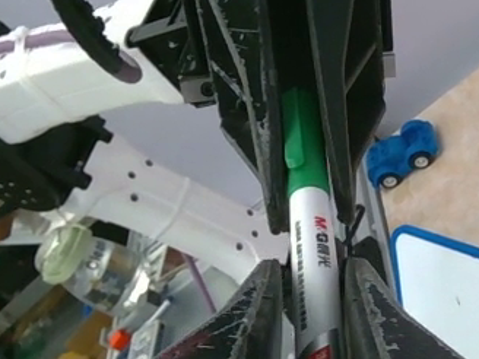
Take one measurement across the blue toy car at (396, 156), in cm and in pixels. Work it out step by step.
Actual size ≈ 9.3 cm
Edges: (368, 174), (434, 134)
Size in pixels = √((434 − 368)² + (174 − 134)²) = 77 px
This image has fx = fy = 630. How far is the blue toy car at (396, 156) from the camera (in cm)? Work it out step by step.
Depth = focal length × actual size ÷ size in pixels = 630 × 9.3 ÷ 77 = 76.1 cm
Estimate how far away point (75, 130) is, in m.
0.510
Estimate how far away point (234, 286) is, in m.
0.912
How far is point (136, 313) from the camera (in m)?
1.045
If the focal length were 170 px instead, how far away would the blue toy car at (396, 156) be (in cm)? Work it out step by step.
Depth = focal length × actual size ÷ size in pixels = 170 × 9.3 ÷ 77 = 20.5 cm
